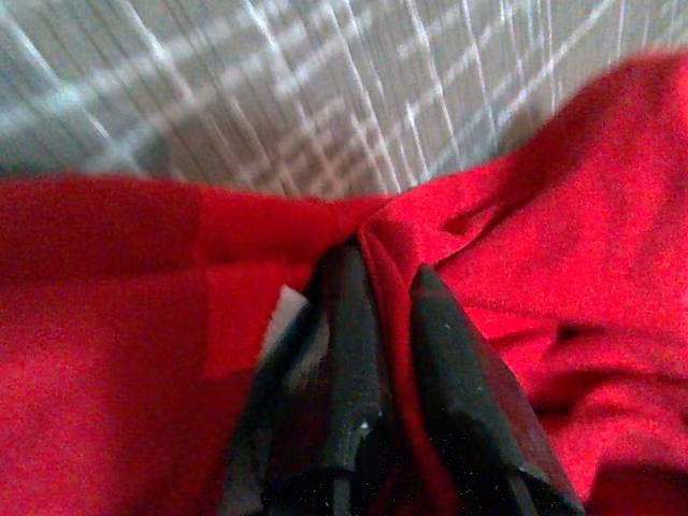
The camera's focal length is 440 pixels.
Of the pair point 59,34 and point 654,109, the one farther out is point 654,109.
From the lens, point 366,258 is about 8.4 cm away.
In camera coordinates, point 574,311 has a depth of 10.1 cm.
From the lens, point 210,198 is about 7.4 cm away.
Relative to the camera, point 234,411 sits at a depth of 6.8 cm.
